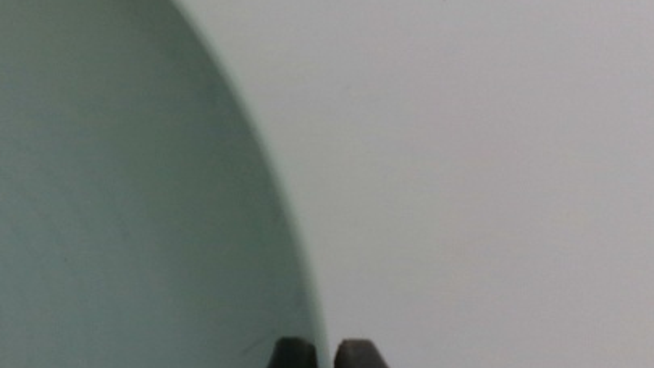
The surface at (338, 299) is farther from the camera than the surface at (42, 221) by 6 centimetres.
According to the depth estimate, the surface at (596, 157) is 20 centimetres from the camera.
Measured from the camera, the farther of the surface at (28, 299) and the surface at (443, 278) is the surface at (443, 278).
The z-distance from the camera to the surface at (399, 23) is 20 centimetres.
